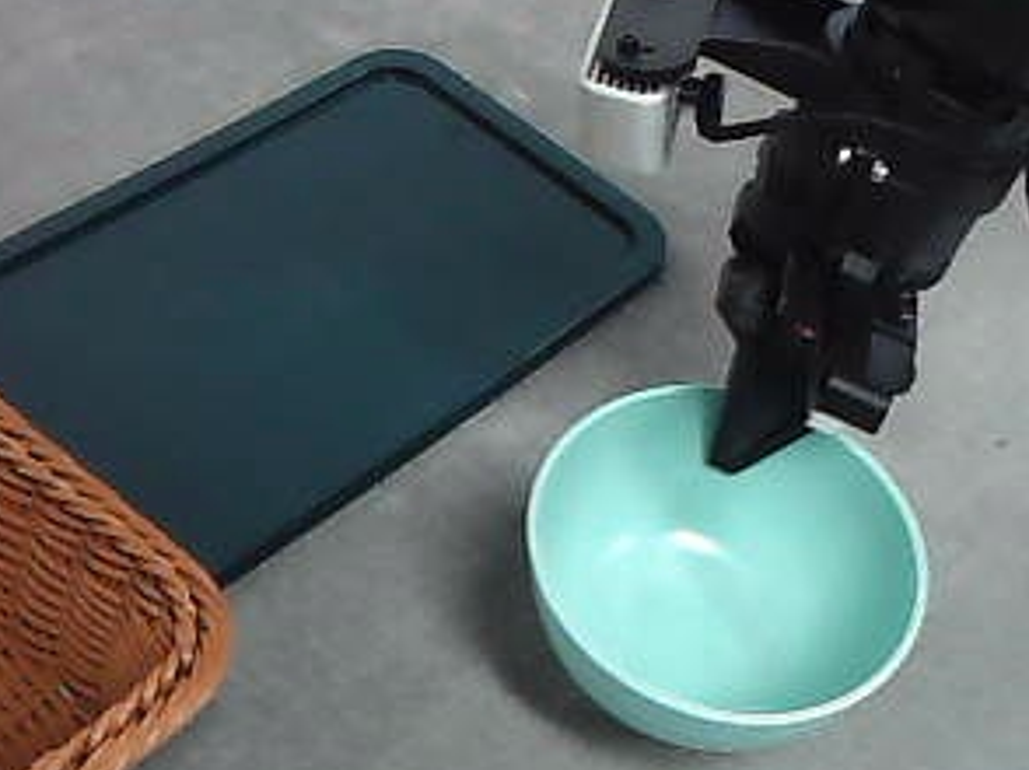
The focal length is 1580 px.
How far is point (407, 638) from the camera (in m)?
0.507
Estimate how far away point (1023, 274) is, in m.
0.664
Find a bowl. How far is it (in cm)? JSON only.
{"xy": [722, 607], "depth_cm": 52.1}
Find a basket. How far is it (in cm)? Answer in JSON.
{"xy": [54, 638], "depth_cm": 46.5}
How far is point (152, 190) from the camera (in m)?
0.597
